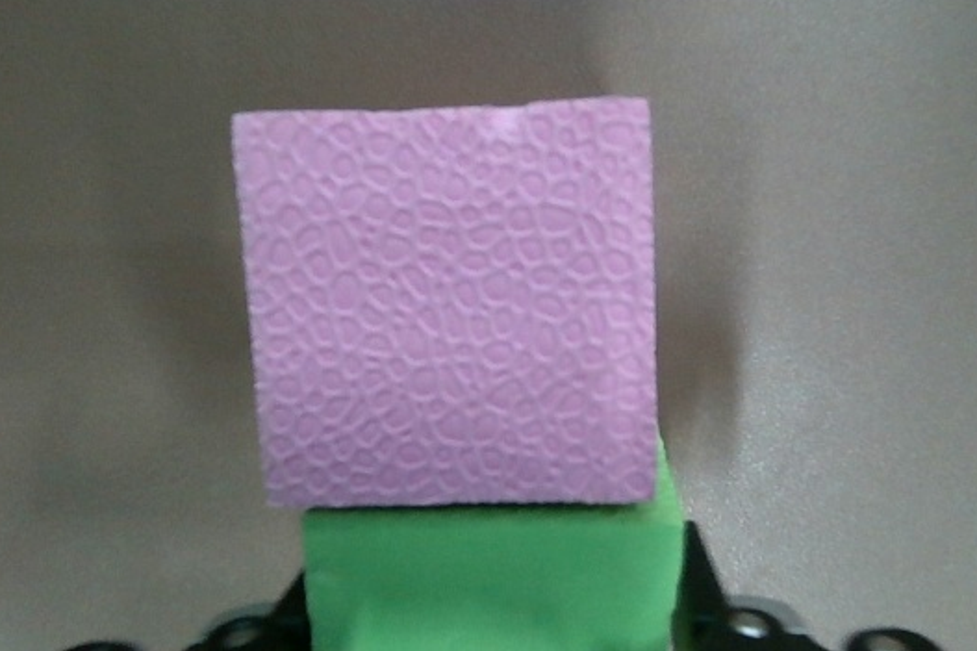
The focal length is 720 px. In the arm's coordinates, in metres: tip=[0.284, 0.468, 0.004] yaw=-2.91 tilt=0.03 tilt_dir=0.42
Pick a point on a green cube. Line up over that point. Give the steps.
Green cube: at (495, 601)
Spot straight below the gripper: (515, 548)
Gap right in the image ~ 0.002 m
Gap up in the image ~ 0.018 m, ignoring height (the point only appears below the landing spot because of the viewpoint)
Image right, in the arm's axes = (cos(yaw), sin(yaw)) = (cos(-2.91), sin(-2.91)) = (-0.973, -0.230)
Image up, in the arm's axes = (-sin(yaw), cos(yaw)) = (0.230, -0.973)
Move = gap right * image right + gap up * image up = 0.002 * (-0.973, -0.230) + 0.018 * (0.230, -0.973) = (0.002, -0.018) m
Goal = tip + move = (0.284, 0.468) + (0.002, -0.018) = (0.286, 0.450) m
Distance to move = sqrt(0.002**2 + (-0.018)**2) = 0.018 m
Lined up to begin with (within 0.02 m)? 0.018 < 0.02, so yes
